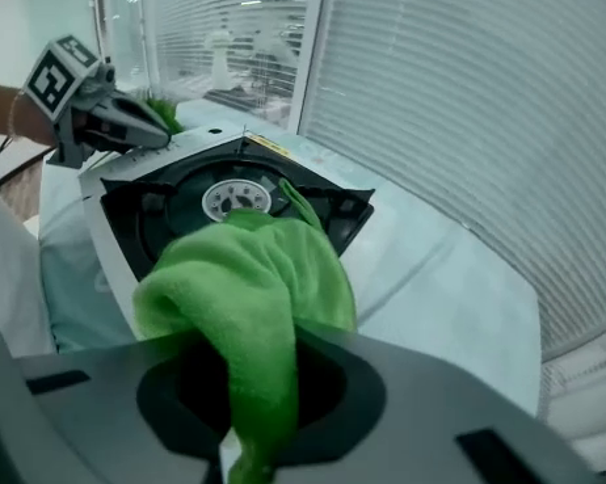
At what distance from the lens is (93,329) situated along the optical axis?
13.3cm

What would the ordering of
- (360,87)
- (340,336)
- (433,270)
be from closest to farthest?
(340,336)
(433,270)
(360,87)

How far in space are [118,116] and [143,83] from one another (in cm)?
129.1

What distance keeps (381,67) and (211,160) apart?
1.285 feet

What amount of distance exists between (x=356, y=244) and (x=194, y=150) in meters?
0.229

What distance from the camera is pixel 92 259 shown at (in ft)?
0.561

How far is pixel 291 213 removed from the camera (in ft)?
0.610

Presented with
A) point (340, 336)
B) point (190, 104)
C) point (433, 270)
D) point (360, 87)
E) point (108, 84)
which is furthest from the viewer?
point (190, 104)

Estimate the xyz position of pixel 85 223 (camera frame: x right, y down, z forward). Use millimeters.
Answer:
(-326, -18, 193)

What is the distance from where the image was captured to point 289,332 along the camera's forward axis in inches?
3.51

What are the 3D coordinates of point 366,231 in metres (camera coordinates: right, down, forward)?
(0.063, -0.010, 0.198)

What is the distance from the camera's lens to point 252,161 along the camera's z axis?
21.5 centimetres

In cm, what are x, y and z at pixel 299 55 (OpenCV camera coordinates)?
(1.1, -42.8, 34.9)

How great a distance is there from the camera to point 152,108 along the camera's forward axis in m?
0.313

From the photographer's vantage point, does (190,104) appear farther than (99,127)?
Yes

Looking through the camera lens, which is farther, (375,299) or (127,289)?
(375,299)

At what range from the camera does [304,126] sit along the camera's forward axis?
48.7 cm

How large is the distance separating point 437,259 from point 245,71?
69.7cm

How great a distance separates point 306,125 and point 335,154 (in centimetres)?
12.4

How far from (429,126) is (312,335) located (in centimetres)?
44.9

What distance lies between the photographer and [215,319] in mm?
75

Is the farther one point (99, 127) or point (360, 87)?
point (360, 87)

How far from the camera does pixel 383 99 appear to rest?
355mm
